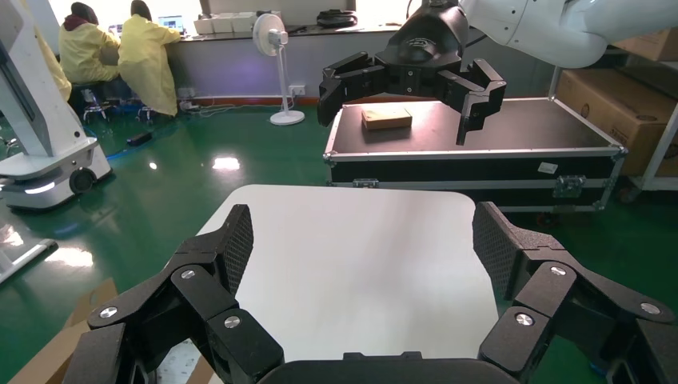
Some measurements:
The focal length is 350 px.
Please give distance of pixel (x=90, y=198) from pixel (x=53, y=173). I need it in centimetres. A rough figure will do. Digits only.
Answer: 27
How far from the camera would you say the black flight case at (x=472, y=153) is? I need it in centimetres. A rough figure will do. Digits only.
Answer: 154
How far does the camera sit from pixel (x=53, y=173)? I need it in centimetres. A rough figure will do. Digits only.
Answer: 226
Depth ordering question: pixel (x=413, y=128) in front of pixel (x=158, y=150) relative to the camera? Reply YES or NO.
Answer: YES
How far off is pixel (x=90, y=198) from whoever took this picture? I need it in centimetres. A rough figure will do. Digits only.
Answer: 231
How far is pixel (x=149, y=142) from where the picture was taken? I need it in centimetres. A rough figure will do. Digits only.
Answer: 308
